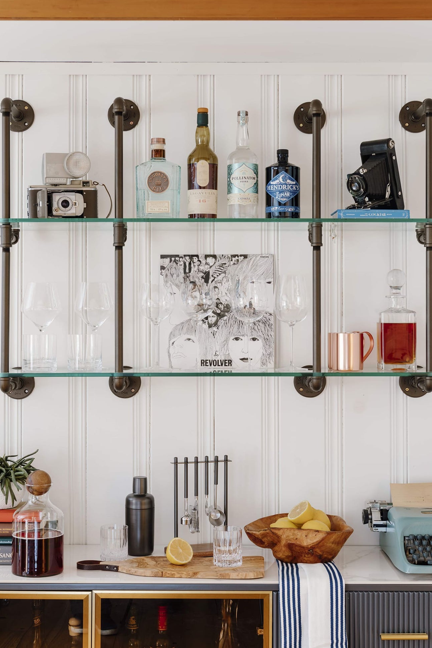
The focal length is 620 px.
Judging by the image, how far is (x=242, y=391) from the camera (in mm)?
1966

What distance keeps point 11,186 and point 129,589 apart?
1.26m

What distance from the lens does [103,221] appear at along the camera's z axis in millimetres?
1825

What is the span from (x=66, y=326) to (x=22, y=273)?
0.22 metres

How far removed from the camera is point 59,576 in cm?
165

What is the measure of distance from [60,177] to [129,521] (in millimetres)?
1035

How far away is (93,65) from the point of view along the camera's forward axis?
1.95 m

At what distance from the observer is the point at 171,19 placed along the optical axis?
165cm

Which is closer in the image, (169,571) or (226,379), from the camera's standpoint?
(169,571)

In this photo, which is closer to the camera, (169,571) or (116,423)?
(169,571)

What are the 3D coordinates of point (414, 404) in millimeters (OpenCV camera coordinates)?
(634, 259, 1975)

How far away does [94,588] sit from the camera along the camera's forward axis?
5.24 feet

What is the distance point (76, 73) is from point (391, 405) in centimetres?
146

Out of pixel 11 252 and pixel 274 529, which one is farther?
pixel 11 252

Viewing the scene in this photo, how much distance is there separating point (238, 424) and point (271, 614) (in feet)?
1.88

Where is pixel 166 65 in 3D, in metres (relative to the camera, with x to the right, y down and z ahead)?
(-0.16, -0.82, 1.95)

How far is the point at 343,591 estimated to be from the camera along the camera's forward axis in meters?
1.57

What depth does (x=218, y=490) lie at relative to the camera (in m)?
1.95

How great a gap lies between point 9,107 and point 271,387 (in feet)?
3.78

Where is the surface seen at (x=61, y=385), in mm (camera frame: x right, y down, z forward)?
(-491, 195, 1963)

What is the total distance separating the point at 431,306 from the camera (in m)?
1.84
